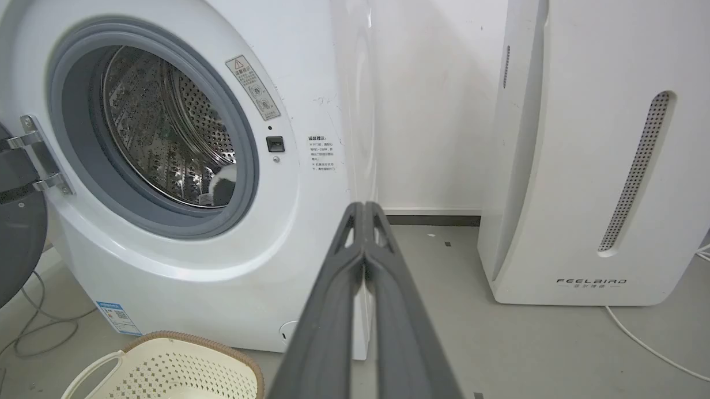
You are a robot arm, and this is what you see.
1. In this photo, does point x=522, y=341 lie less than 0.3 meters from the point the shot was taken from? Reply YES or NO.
NO
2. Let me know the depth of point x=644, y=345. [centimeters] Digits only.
55.2
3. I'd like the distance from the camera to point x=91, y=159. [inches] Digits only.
18.5
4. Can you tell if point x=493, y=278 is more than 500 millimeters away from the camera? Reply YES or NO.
YES
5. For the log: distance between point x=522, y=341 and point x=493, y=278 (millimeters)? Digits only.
146
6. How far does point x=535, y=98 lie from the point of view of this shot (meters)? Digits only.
0.461
